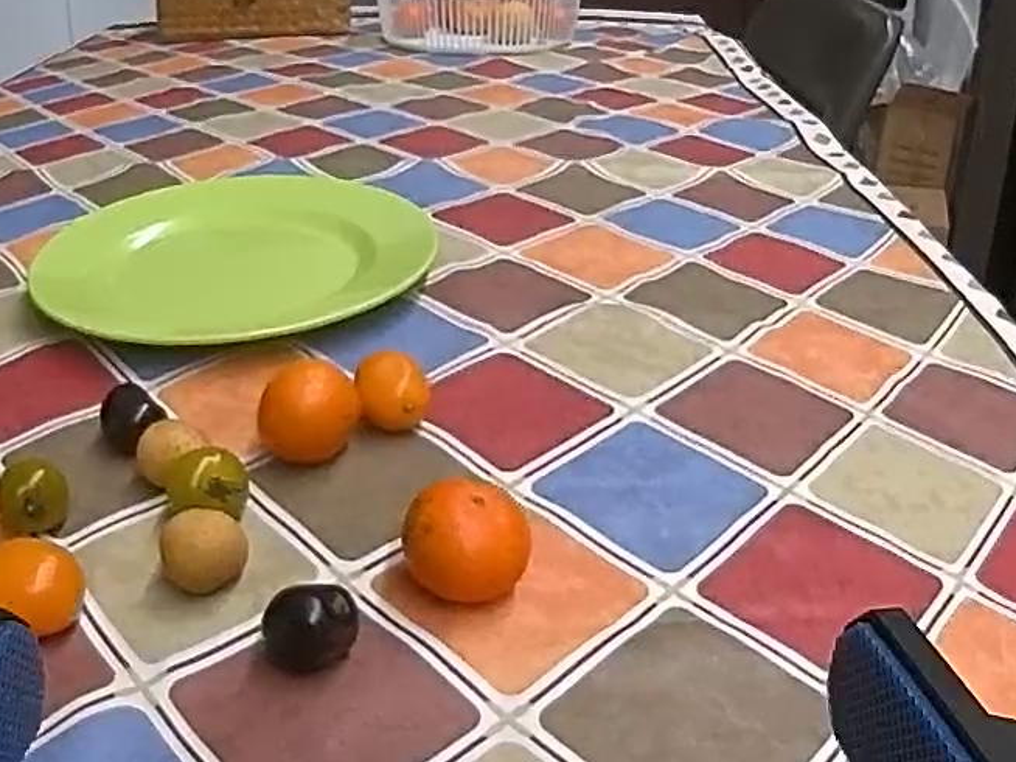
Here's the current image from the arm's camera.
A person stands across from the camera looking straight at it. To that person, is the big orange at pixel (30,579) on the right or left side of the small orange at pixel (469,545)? right
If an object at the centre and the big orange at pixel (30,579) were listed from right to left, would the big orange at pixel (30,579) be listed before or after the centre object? after
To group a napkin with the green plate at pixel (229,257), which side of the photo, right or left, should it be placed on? left
